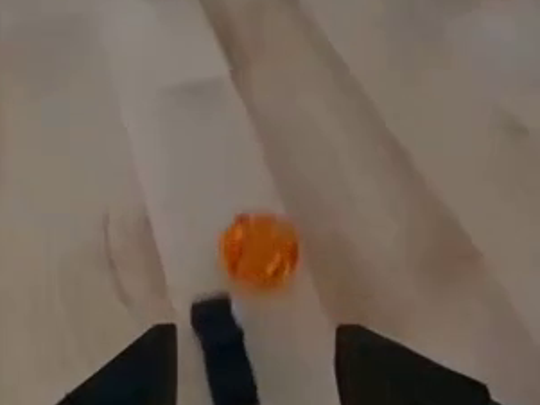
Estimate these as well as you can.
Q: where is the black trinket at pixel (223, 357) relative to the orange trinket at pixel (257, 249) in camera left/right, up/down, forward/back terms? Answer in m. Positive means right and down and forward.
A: (-0.010, +0.028, -0.022)
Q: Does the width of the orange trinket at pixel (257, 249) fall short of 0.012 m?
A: no
